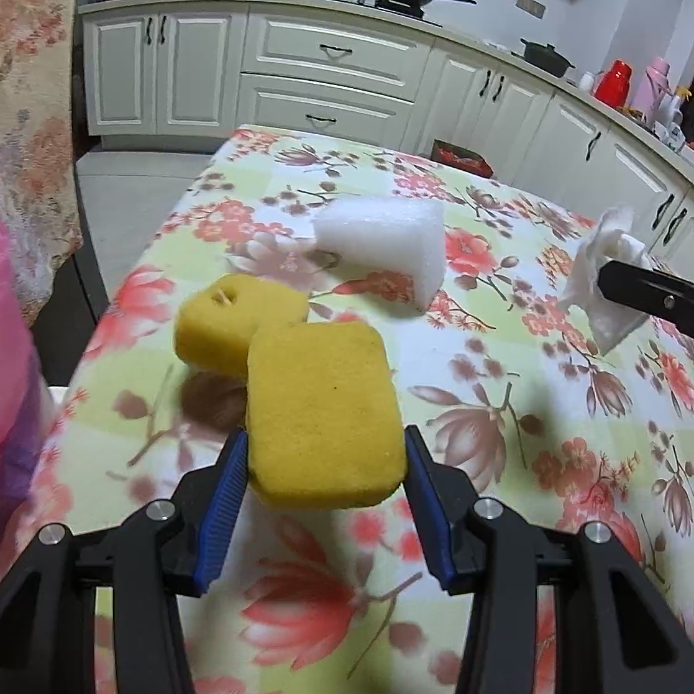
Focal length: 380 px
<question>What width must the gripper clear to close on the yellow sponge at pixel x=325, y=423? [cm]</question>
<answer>4.8</answer>
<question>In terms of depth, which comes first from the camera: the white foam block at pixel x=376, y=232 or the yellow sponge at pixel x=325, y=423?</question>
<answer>yellow sponge</answer>
